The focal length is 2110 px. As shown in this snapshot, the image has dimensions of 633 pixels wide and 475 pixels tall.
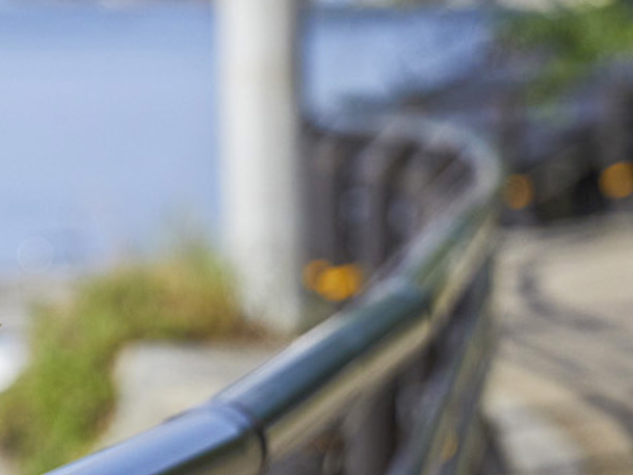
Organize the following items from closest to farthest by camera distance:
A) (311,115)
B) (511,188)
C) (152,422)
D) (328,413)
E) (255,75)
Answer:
1. (328,413)
2. (152,422)
3. (255,75)
4. (311,115)
5. (511,188)

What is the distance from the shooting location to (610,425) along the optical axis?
830 cm

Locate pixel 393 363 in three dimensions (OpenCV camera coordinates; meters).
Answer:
(0.13, 0.22, 3.64)

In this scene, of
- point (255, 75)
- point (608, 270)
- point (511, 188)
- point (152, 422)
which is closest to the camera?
point (152, 422)

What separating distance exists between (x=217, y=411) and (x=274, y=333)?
19.9ft

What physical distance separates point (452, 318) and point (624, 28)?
13399 millimetres

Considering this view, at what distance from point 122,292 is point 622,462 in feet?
7.58

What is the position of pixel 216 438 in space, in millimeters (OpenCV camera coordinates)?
(-112, 225, 2399)

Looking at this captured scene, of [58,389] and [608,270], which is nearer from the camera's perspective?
[58,389]

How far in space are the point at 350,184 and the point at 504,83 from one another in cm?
1087

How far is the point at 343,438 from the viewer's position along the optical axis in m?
3.78

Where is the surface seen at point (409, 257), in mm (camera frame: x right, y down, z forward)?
(207, 44, 4722)

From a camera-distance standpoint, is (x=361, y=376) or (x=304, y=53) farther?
(x=304, y=53)

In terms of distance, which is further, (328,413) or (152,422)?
(152,422)

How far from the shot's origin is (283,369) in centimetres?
294

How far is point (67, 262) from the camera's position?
14188mm

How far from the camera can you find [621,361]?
389 inches

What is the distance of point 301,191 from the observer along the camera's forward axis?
8.61 m

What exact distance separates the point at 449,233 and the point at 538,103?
15.5 metres

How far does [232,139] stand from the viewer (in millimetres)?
8609

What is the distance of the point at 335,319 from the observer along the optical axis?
3.58m

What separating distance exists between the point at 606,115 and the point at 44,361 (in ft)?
54.7

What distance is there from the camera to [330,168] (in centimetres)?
1280
